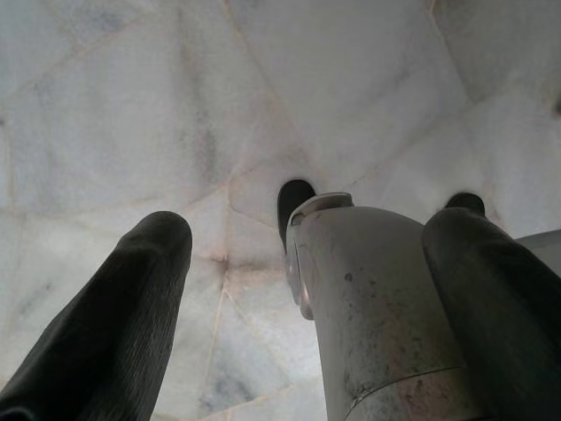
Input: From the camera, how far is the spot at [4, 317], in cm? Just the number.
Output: 62.8
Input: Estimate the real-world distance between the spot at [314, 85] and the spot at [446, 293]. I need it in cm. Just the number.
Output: 53.3
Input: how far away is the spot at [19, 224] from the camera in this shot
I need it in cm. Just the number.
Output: 60.8
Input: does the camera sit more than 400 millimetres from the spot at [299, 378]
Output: Yes.
